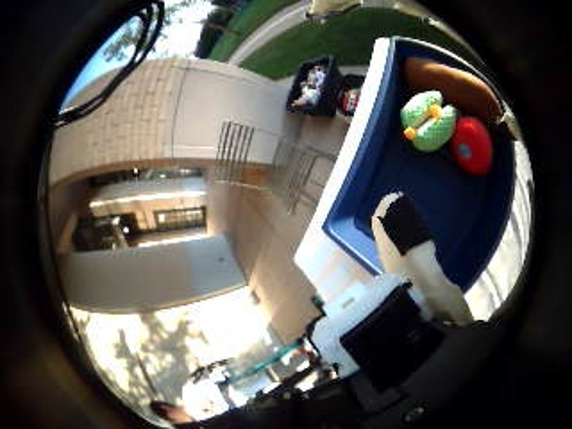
### Which sits in front relative to the camera, the spot at pixel (x=168, y=263) or the spot at pixel (x=324, y=283)?
spot at pixel (x=324, y=283)

### Range to the spot at pixel (x=258, y=197), in m? Just the number.
2.21

### Could you check which is nearer to the camera, the spot at pixel (x=181, y=136) or the spot at pixel (x=252, y=229)?
spot at pixel (x=181, y=136)

### The spot at pixel (x=277, y=229) and the spot at pixel (x=353, y=195): which of them is farther from the lens?
spot at pixel (x=277, y=229)

### I'd like to know the distance between the spot at pixel (x=181, y=136) and the spot at pixel (x=252, y=229). (in m) Just the number.
1.92

